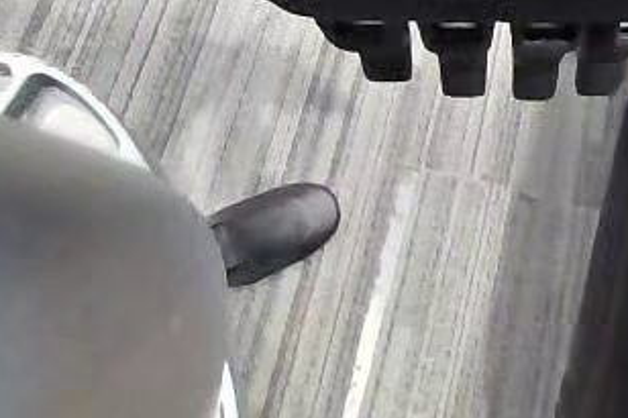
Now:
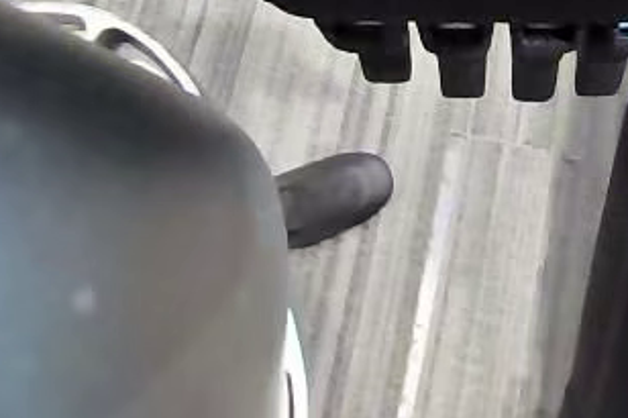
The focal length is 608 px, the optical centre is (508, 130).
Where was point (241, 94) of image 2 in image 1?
[185, 121]
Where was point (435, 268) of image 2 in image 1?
[379, 306]
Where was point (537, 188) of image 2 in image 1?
[491, 226]
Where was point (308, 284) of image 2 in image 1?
[244, 322]
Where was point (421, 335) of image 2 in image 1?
[360, 377]
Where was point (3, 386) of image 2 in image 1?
out of view
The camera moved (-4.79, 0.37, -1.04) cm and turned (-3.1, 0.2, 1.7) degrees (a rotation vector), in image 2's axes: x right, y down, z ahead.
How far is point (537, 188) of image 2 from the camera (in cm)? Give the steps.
Same point in image 1: (491, 226)
Lens distortion: small
Corrected for the turn = (491, 226) rotated by (3.1, -0.2, -1.7) degrees = (491, 193)
Shift in x = 491 - 537 = -46 px
Pixels from centre = 491 - 508 = -17 px
Depth = (focal length * move right - pixels from centre * move ahead) / shift = (608 * (-4.79) - (-17) * (-1.04)) / (-46) = (-2912.32 - 17.68) / (-46) = -2930 / (-46) = 63.7 cm
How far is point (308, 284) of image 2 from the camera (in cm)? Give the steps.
Same point in image 1: (244, 322)
Lens distortion: small
Corrected for the turn = (244, 322) rotated by (3.1, -0.2, -1.7) degrees = (251, 294)
Shift in x = 251 - 308 = -57 px
Pixels from centre = 251 - 508 = -257 px
Depth = (focal length * move right - pixels from centre * move ahead) / shift = (608 * (-4.79) - (-257) * (-1.04)) / (-57) = (-2912.32 - 267.28) / (-57) = -3179.6 / (-57) = 55.8 cm
